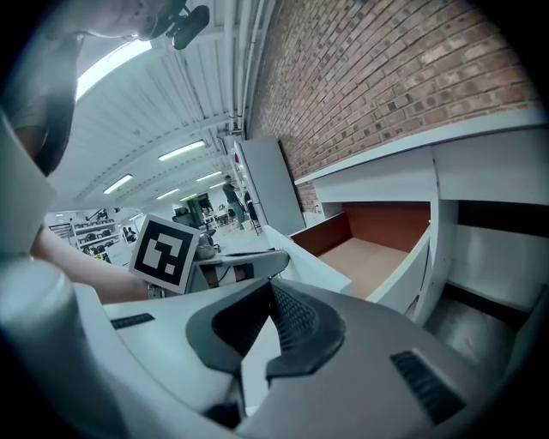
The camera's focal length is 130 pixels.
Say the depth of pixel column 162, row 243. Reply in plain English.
From the viewpoint of this photo, pixel column 162, row 243 is 0.10 m away.
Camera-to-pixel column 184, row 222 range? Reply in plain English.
The distance from the camera to pixel column 184, row 222 comes out to 2.41 m.
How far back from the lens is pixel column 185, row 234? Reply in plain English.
Pixel column 185, row 234 has a depth from the camera of 0.11 m.
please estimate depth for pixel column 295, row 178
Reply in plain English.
Looking through the camera, pixel column 295, row 178 is about 1.71 m away.
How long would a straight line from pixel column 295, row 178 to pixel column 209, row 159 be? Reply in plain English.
The segment joining pixel column 295, row 178 and pixel column 209, row 159 has a length of 3.49 m.
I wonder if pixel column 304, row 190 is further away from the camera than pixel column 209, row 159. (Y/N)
N
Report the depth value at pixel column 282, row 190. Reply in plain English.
Seen from the camera, pixel column 282, row 190 lies at a depth of 1.69 m.
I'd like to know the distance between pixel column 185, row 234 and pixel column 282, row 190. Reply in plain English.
Going straight from pixel column 185, row 234 to pixel column 282, row 190 covers 1.63 m.
